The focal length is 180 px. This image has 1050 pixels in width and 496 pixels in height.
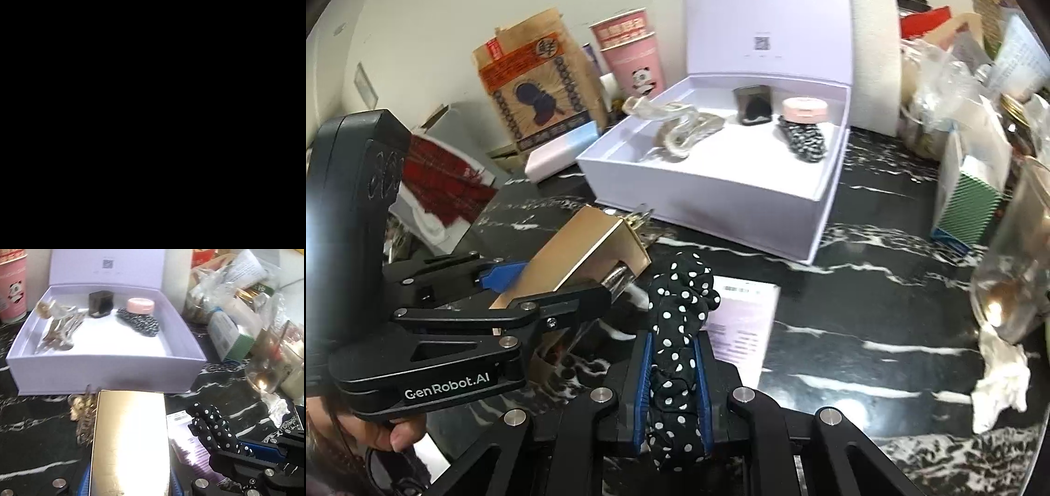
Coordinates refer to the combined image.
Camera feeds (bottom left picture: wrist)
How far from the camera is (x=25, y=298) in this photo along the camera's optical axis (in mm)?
273

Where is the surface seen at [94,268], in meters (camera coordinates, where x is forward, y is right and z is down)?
(0.296, -0.102, -0.207)

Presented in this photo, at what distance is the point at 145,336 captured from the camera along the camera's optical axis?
0.31 m

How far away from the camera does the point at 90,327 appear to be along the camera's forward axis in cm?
29.4

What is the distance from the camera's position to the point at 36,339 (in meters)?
0.23

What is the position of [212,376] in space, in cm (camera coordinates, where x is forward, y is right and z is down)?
(28.7, 10.0, 0.3)

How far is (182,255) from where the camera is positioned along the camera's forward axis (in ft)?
1.06

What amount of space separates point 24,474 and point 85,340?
0.683ft

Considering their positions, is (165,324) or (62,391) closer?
(62,391)

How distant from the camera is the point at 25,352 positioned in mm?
187

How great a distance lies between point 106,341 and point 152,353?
0.242 feet

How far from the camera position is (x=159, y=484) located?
82mm

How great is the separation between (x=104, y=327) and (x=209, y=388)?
7.88 inches

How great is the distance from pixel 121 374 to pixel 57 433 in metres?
0.09

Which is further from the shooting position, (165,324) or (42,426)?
(165,324)

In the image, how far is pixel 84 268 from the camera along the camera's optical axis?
0.29 metres

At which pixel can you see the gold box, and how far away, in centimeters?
(129, 462), 8.8 centimeters

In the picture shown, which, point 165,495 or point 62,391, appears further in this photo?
point 62,391

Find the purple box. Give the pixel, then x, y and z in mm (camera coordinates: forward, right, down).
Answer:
[105,371], at (184, -48, -2)
